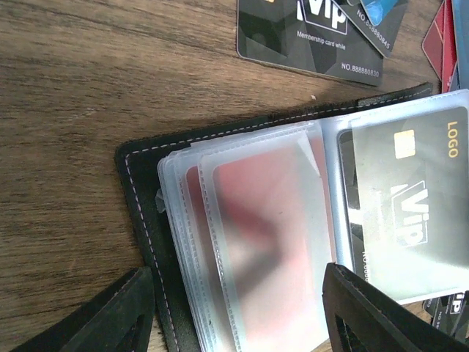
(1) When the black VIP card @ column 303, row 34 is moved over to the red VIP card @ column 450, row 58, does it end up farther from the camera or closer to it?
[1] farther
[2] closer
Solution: 1
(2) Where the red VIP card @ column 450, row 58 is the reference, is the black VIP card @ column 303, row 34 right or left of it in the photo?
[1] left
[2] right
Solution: 1
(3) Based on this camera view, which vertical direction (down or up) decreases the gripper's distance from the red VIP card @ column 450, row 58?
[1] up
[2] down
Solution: 1
